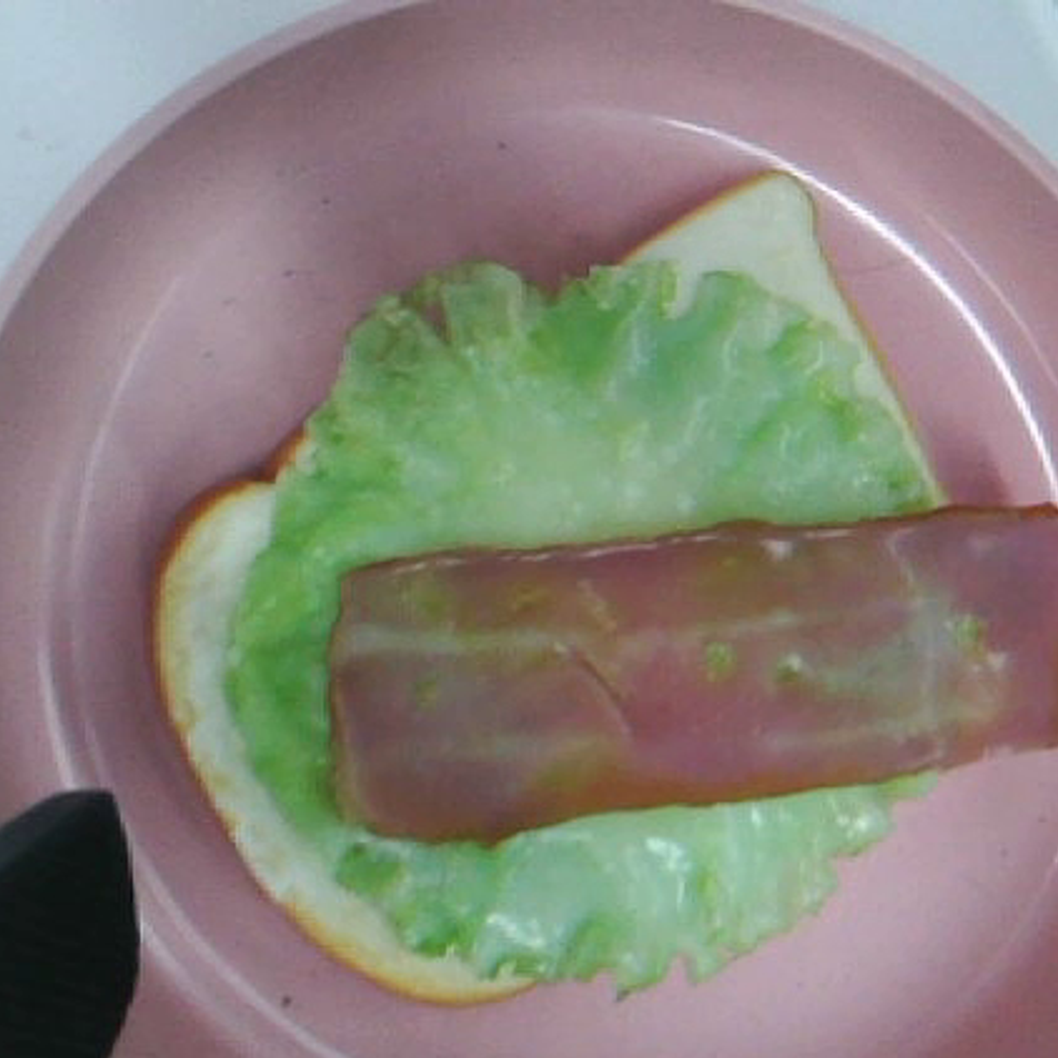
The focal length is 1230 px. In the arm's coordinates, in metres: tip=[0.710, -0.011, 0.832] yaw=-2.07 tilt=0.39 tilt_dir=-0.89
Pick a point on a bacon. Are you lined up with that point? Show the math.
Bacon: at (730, 663)
Going straight down, the gripper lands at: (535, 757)
Gap right in the picture: about 0.031 m
Gap up in the picture: about 0.014 m
Picture right, in the arm's axes = (cos(yaw), sin(yaw)) = (cos(-2.07), sin(-2.07)) = (-0.479, -0.878)
Picture up, in the arm's axes = (-sin(yaw), cos(yaw)) = (0.878, -0.479)
Move = gap right * picture right + gap up * picture up = 0.031 * (-0.479, -0.878) + 0.014 * (0.878, -0.479) = (-0.003, -0.034) m
Target = tip + move = (0.710, -0.011) + (-0.003, -0.034) = (0.707, -0.045) m
Distance to move = sqrt((-0.003)^2 + (-0.034)^2) = 0.034 m
Lined up (within 0.02 m)? 0.034 >= 0.02, so no
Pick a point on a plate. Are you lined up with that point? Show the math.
Plate: at (384, 144)
Going straight down, the gripper lands at: (535, 757)
Gap right in the picture: about -0.023 m
Gap up in the picture: about 0.096 m
Picture right, in the arm's axes = (cos(yaw), sin(yaw)) = (cos(-2.07), sin(-2.07)) = (-0.479, -0.878)
Picture up, in the arm's axes = (-sin(yaw), cos(yaw)) = (0.878, -0.479)
Move = gap right * picture right + gap up * picture up = -0.023 * (-0.479, -0.878) + 0.096 * (0.878, -0.479) = (0.095, -0.026) m
Target = tip + move = (0.710, -0.011) + (0.095, -0.026) = (0.805, -0.037) m
Distance to move = sqrt(0.095^2 + (-0.026)^2) = 0.098 m
Lined up (within 0.02 m)? 0.098 >= 0.02, so no
